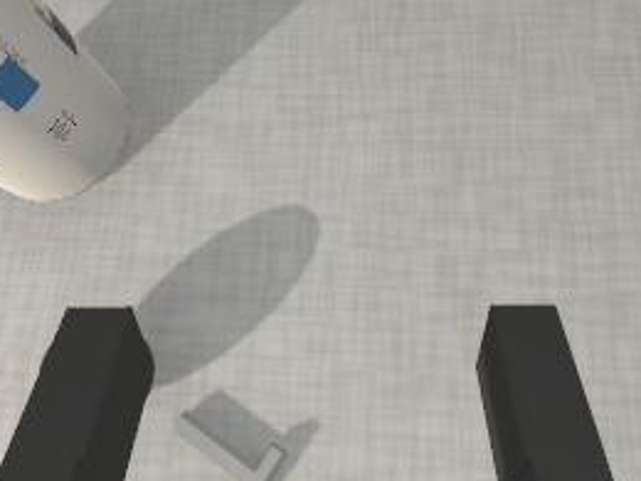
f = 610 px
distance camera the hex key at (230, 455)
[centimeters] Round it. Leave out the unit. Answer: 23
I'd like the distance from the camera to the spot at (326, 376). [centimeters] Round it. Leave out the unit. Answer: 24
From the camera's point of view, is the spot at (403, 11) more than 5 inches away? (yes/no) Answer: yes
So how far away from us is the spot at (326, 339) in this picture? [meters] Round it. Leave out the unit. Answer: 0.25
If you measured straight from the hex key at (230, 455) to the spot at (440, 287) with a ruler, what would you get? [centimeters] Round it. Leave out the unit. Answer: 10
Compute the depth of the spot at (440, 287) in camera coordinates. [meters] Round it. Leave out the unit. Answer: 0.25
